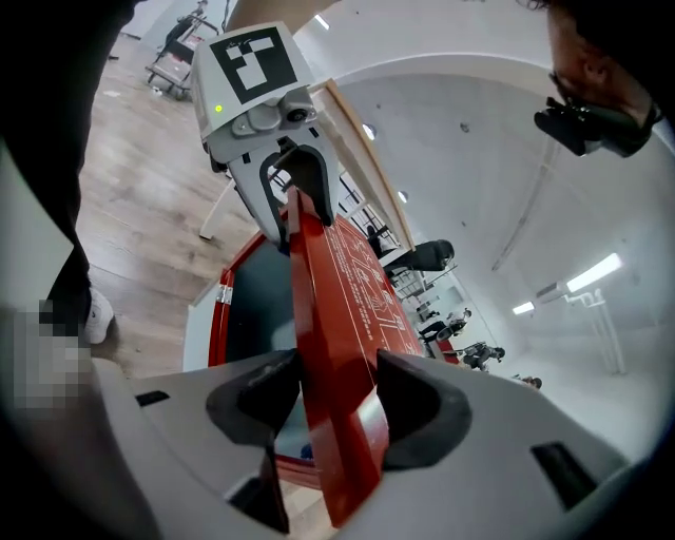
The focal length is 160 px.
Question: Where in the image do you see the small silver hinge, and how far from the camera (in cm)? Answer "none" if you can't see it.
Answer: 223,293, 26 cm

